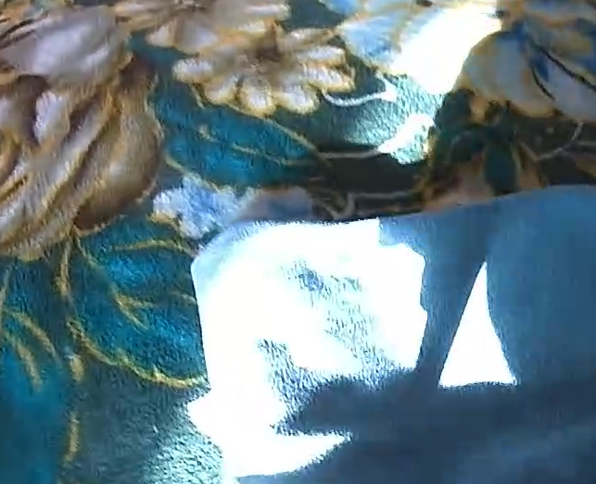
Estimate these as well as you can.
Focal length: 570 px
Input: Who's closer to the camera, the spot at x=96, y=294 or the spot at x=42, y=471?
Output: Should be the spot at x=42, y=471.
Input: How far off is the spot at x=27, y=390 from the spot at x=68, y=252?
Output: approx 5.3 centimetres
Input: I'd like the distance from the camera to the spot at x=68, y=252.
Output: 20.9 centimetres from the camera.
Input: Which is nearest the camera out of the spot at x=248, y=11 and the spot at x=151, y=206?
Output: The spot at x=151, y=206 is closer.
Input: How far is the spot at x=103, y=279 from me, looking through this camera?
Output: That's 20.3 centimetres.
